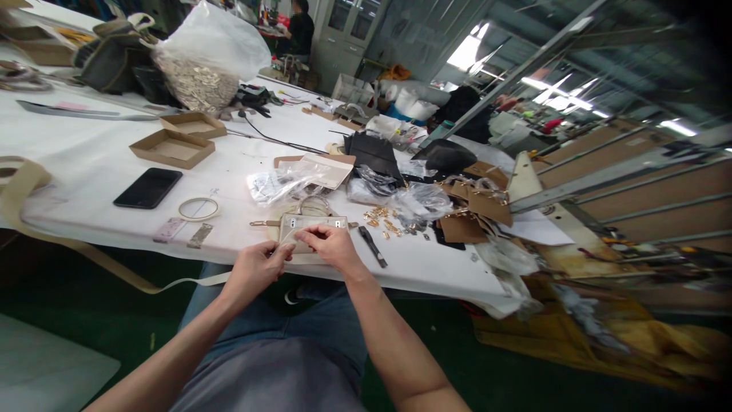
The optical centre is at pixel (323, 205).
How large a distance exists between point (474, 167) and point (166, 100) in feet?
5.786

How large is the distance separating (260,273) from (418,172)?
2.948ft

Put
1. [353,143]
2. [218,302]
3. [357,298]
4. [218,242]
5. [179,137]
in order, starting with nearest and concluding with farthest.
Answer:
[218,302]
[357,298]
[218,242]
[179,137]
[353,143]

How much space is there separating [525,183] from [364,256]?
2.870ft

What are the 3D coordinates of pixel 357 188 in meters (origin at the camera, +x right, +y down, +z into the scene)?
(0.118, -0.079, 0.614)

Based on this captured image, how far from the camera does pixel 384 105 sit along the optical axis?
10.325ft

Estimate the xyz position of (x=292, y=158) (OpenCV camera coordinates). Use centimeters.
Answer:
(-11.7, -23.5, 67.8)

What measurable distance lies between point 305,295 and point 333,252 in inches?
29.51

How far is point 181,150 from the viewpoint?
1.827 ft

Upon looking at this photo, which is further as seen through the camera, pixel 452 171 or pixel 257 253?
pixel 452 171

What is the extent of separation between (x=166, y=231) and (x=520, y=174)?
140.0 centimetres

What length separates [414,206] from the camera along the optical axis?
2.066 feet

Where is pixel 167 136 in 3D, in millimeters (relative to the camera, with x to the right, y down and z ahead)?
(-520, -303, 590)

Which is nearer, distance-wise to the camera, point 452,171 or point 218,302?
point 218,302

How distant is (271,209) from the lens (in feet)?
1.661

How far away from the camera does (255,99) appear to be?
3.083 ft

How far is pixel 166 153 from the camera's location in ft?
1.727

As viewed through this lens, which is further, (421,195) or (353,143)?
(353,143)

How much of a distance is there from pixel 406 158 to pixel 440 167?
0.196 m

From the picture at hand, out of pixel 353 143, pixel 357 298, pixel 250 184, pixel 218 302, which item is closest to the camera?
pixel 218 302

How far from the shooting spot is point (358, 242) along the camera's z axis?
1.734 ft

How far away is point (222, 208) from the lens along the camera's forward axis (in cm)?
48.4

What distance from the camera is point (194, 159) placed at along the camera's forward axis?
0.545 metres
